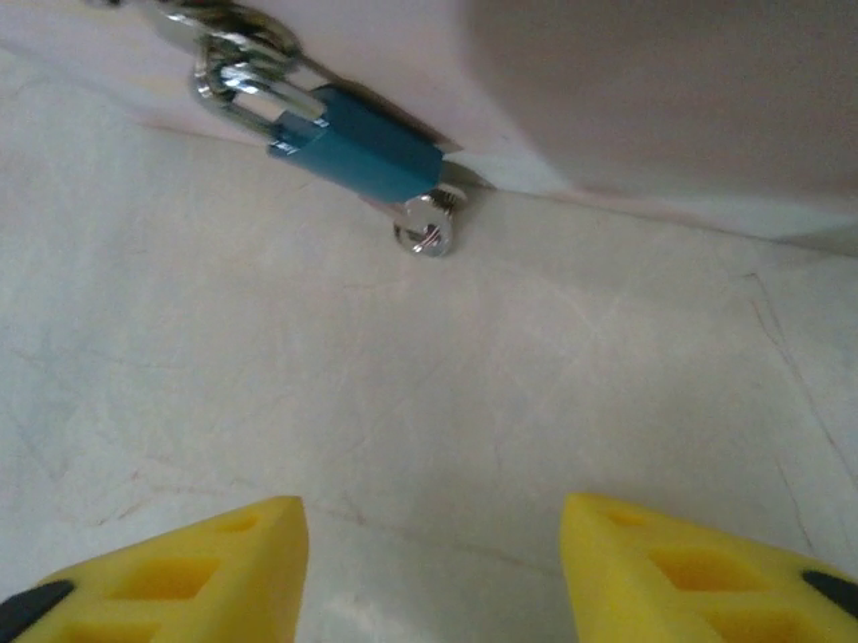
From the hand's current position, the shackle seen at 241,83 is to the left.
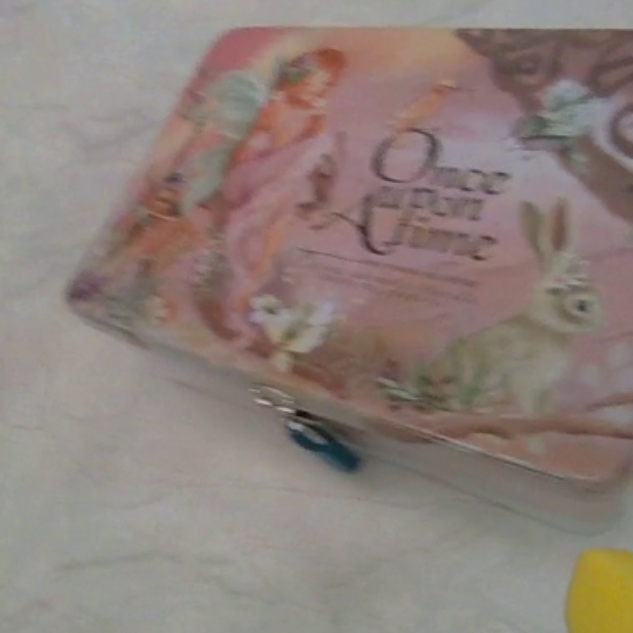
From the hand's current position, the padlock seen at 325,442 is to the right.
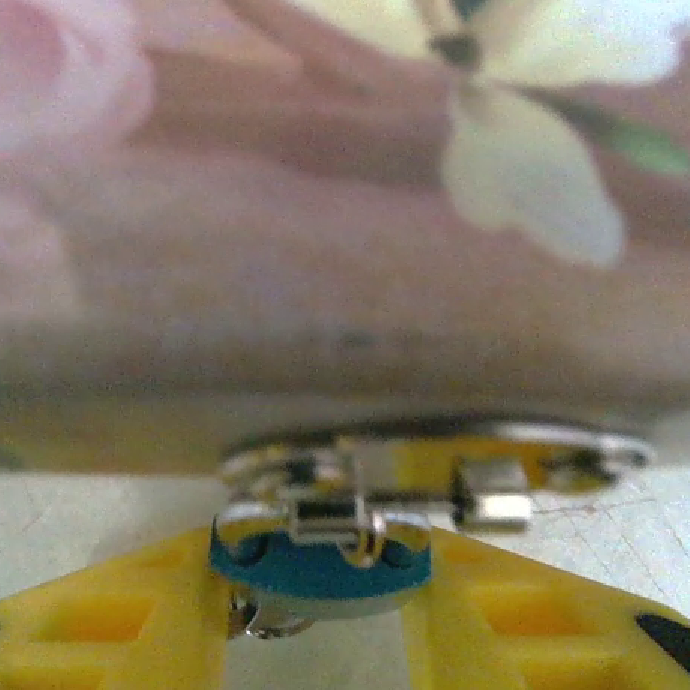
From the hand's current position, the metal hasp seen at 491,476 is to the right.
